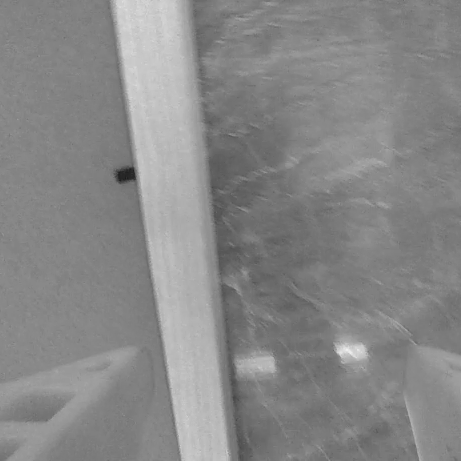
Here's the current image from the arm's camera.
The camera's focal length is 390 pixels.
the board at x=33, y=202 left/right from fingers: 90 millimeters to the left
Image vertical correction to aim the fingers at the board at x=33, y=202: Up
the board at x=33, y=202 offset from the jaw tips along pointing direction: 62 millimeters
